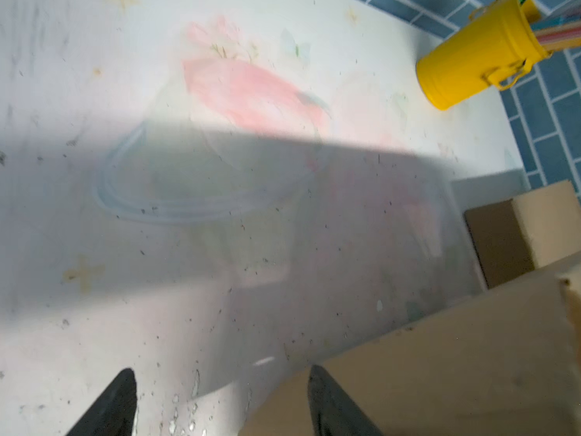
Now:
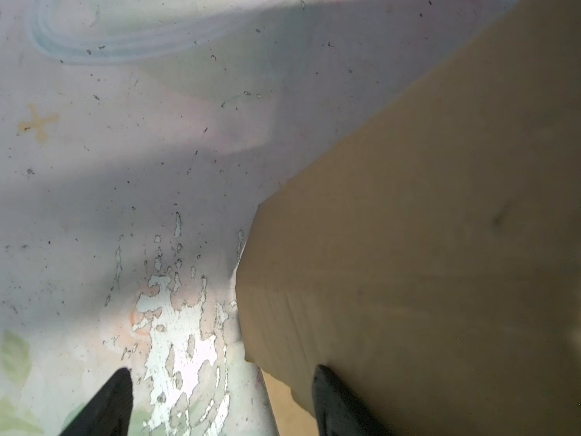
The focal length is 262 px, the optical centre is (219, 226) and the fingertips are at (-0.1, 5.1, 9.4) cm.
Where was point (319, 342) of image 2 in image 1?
out of view
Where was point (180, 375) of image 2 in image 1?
out of view
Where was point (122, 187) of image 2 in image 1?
[151, 342]
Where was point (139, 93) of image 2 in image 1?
[180, 252]
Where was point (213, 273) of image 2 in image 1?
[221, 435]
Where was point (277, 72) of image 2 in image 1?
[288, 245]
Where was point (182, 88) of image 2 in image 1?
[215, 251]
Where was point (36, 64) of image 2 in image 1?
[93, 217]
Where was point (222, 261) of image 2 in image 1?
[230, 422]
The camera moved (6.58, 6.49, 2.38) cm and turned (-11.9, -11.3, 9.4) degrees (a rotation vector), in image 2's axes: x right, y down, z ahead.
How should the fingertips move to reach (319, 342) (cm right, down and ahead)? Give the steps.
Match in image 1: out of view, so can't triangulate
Depth: about 9.2 cm
Right of the camera: about 3.5 cm
Down from the camera: about 3.8 cm
From the fingertips = (right, down, depth) - fingertips = (3.5, 3.8, 9.2) - (-0.1, 5.1, 9.4) = (3.6, -1.3, -0.2) cm
Between the fingers? maybe
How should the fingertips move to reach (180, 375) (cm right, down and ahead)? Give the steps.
Match in image 1: out of view, so can't triangulate
Depth: about 17.7 cm
Right of the camera: about -2.6 cm
Down from the camera: about 9.4 cm
From the fingertips = (right, down, depth) - fingertips = (-2.6, 9.4, 17.7) - (-0.1, 5.1, 9.4) = (-2.5, 4.3, 8.3) cm
Between the fingers? no
